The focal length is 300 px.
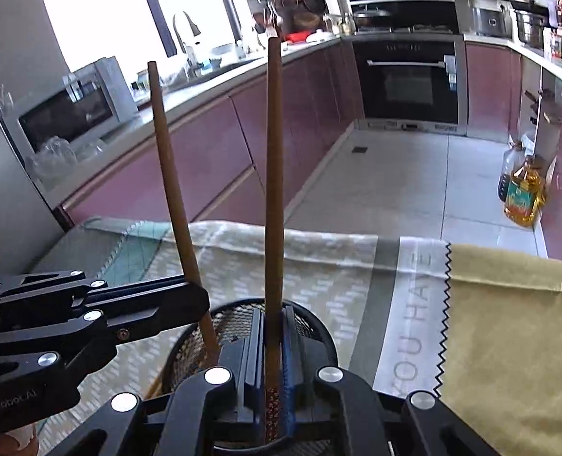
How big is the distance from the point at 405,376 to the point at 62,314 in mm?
222

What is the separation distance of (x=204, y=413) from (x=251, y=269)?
24.9cm

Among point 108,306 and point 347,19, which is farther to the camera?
point 347,19

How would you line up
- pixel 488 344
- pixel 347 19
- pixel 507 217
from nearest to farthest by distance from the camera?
pixel 488 344 < pixel 507 217 < pixel 347 19

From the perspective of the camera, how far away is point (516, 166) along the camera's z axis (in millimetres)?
1139

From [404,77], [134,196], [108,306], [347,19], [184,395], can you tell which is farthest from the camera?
[347,19]

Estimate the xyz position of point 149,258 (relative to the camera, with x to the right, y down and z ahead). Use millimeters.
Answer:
(-173, 39, 366)

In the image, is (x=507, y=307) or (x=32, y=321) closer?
(x=32, y=321)

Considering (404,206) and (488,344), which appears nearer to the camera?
(488,344)

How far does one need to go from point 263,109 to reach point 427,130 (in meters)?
1.446

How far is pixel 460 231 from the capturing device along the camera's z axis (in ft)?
4.001

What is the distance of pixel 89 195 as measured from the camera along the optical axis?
63.1 cm

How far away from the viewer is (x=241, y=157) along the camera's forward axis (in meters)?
1.140

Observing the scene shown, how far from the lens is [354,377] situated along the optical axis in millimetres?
76

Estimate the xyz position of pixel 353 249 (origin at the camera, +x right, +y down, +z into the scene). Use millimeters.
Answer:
(70, 21, 283)

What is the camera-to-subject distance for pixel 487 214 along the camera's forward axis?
124.6 centimetres

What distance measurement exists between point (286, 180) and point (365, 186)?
0.491 m

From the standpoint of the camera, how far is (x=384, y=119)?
2.137 m

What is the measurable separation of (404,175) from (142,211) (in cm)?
145.5

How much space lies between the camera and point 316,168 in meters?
1.778

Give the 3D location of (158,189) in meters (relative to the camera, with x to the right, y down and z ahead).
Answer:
(-0.358, -0.116, 0.820)

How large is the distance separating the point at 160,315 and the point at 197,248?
254 mm

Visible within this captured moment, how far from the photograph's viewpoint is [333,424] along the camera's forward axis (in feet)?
0.211
